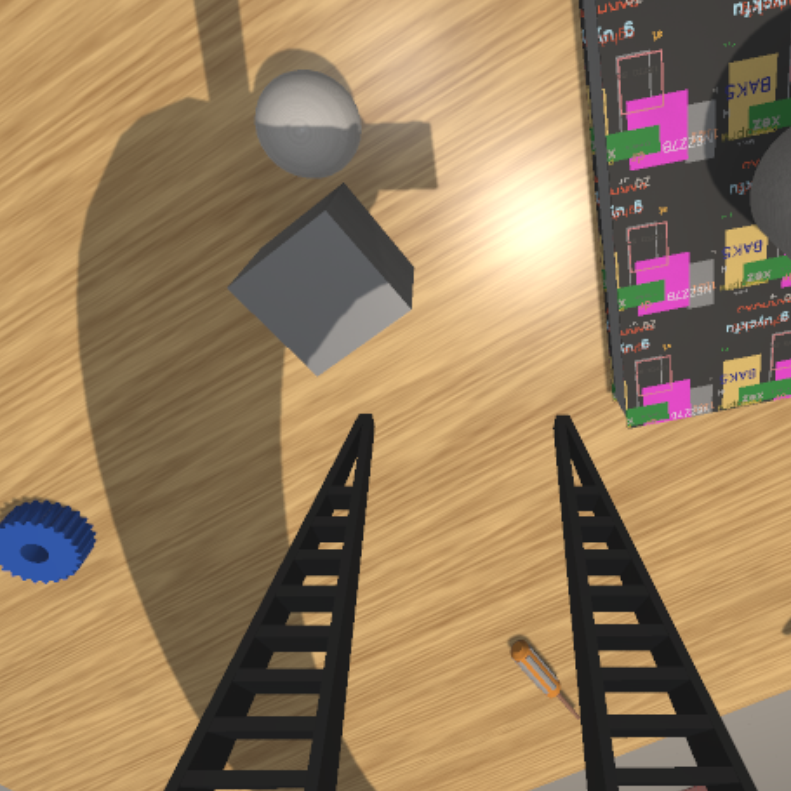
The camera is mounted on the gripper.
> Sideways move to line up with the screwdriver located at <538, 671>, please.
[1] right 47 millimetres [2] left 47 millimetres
[1]
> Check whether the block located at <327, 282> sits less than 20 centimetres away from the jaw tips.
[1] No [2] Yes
[2]
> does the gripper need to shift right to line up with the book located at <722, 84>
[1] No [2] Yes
[2]
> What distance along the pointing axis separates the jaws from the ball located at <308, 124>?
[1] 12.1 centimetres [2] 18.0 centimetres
[1]
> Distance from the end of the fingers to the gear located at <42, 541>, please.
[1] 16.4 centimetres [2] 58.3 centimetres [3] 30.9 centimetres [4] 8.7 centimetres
[3]
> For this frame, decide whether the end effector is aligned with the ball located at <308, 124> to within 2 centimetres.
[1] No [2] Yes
[1]
